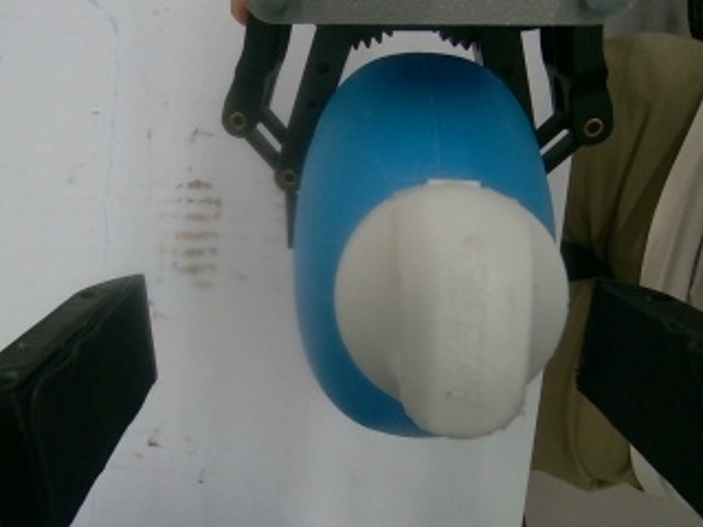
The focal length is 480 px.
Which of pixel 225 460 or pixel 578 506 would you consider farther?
pixel 578 506

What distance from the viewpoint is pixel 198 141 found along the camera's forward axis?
1.005 feet

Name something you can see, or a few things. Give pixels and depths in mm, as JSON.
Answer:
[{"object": "white cap", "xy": [449, 301], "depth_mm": 49}]

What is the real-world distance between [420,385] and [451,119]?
0.131 feet

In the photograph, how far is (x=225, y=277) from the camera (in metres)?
0.312

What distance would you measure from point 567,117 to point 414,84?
0.201ft

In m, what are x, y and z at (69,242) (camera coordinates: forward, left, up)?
(0.308, 0.191, 0.014)

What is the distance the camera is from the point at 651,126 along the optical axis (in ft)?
1.266

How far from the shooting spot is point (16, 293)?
310 mm

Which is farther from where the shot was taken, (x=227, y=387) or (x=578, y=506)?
(x=578, y=506)

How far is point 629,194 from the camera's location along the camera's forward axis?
399 mm

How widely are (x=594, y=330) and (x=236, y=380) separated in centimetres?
25.5

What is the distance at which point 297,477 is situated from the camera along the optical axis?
0.322m

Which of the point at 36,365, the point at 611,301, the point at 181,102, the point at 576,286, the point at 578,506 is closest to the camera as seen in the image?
the point at 36,365

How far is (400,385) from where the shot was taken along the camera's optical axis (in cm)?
5.4

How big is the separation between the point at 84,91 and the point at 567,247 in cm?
43.8

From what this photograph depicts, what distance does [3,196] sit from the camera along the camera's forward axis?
30.6cm

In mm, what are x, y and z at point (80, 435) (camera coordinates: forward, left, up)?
(76, 45, -29)
